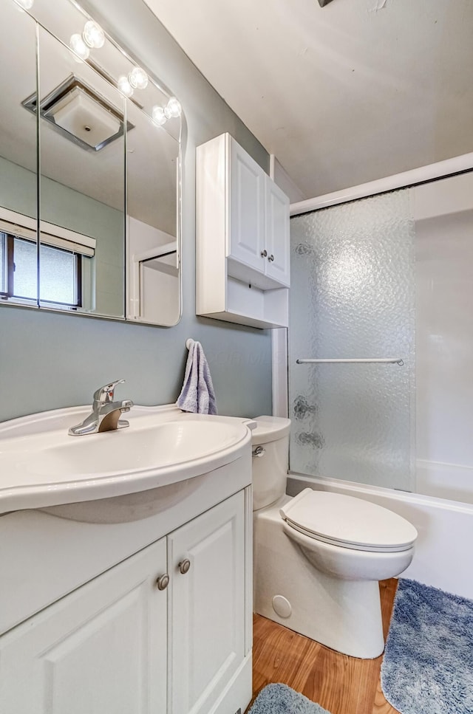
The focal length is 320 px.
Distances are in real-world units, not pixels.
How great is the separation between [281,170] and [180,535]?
85.4 inches

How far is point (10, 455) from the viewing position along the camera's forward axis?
0.67m

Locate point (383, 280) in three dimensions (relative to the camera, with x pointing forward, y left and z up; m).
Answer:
(1.78, -0.80, 0.42)

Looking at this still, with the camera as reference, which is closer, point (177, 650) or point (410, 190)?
point (177, 650)

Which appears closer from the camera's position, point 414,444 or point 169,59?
point 169,59

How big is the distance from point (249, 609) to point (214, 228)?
1.34 metres

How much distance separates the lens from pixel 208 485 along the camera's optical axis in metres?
0.76

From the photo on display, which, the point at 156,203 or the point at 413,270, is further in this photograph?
the point at 413,270

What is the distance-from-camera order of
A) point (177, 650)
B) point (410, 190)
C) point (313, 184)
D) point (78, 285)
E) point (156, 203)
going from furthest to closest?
point (313, 184)
point (410, 190)
point (156, 203)
point (78, 285)
point (177, 650)

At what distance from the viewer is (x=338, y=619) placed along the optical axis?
115cm

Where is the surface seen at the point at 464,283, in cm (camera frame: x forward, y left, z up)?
(225, -158, 51)

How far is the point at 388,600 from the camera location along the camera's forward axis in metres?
1.38

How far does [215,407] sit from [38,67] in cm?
119

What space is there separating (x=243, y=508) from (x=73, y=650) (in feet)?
1.61

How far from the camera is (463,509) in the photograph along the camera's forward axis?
143cm

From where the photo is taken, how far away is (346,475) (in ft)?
5.96

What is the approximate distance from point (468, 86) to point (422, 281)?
115 cm

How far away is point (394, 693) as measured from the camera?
38.6 inches

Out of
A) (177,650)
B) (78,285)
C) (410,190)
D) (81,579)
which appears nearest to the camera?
(81,579)

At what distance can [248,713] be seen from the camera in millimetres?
913

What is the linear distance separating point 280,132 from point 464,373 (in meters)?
1.96

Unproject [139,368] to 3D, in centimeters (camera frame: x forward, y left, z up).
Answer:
(114, 34, -4)

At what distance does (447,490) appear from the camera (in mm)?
2061
